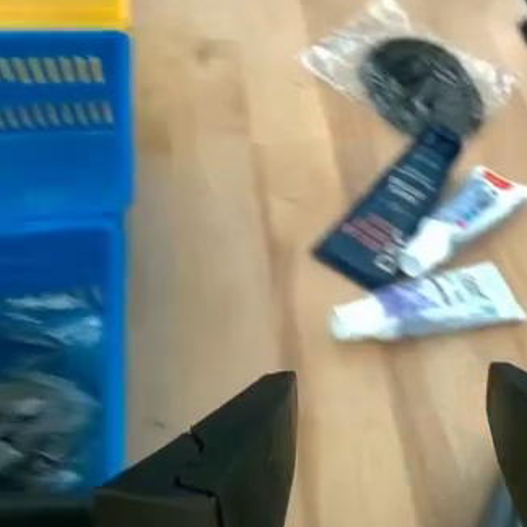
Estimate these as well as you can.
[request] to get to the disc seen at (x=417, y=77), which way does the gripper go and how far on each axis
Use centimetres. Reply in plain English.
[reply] From the current fingertip position, the disc seen at (x=417, y=77) is reached by moving 3.7cm to the right, 6.9cm up and 26.2cm forward.
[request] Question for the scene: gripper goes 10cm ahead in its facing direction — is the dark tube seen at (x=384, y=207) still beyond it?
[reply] yes
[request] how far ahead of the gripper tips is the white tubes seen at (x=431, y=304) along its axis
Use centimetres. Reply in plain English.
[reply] Along the tool axis, the white tubes seen at (x=431, y=304) sits beyond the tool tip by 13.6cm.
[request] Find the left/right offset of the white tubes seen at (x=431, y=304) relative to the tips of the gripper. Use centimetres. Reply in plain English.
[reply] Lining my fingers up with the white tubes seen at (x=431, y=304) takes a sideways move of 3.2cm to the right.
